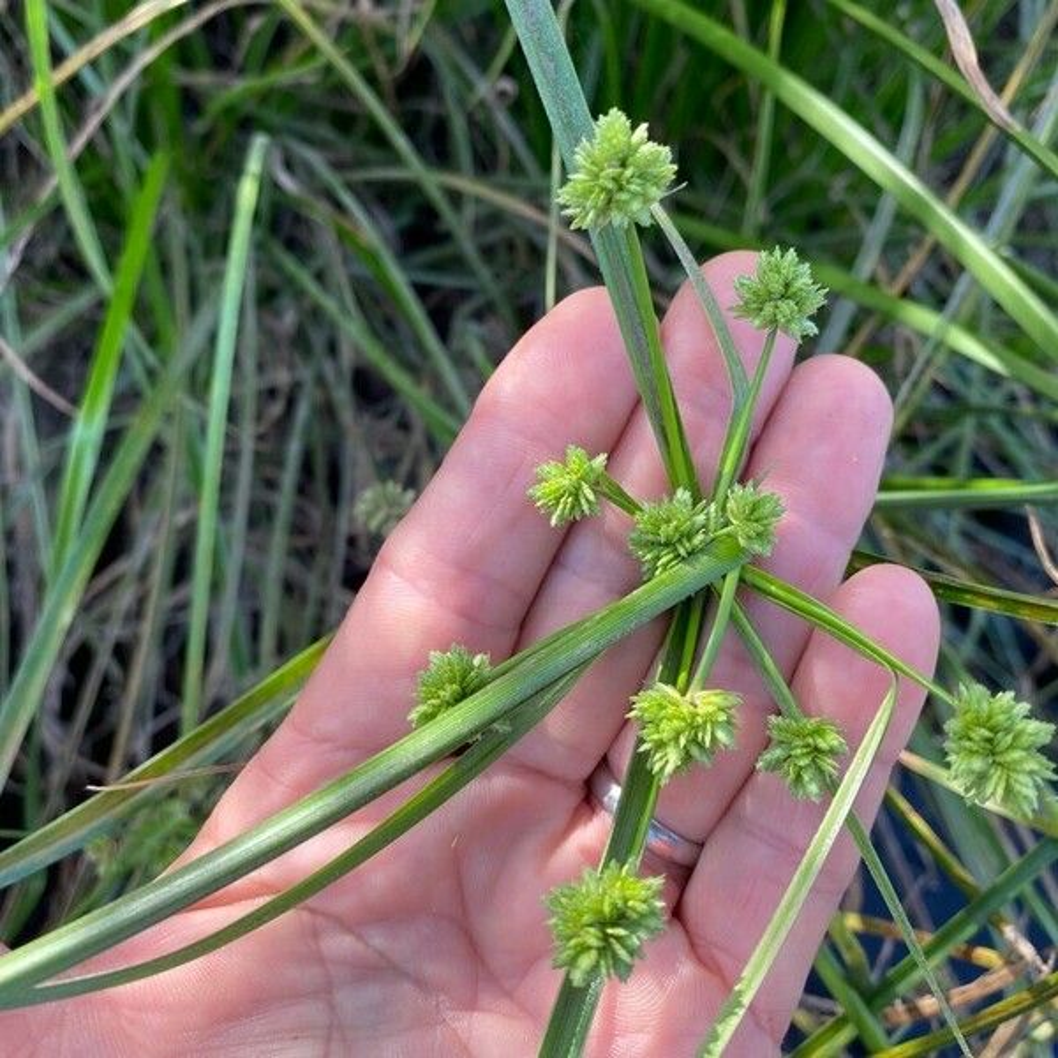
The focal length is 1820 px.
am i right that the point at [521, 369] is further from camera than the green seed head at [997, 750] Yes
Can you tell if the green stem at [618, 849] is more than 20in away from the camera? No
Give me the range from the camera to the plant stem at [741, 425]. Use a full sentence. Seen from the camera, the plant stem at [741, 425] lies at a depth of 27.1cm.
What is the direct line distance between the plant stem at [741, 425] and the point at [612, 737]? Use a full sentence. The segment joining the plant stem at [741, 425] and the point at [612, 737] has a length of 6.2cm.
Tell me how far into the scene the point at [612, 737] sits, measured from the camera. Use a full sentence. The camera sees the point at [612, 737] at a depth of 30.4cm.
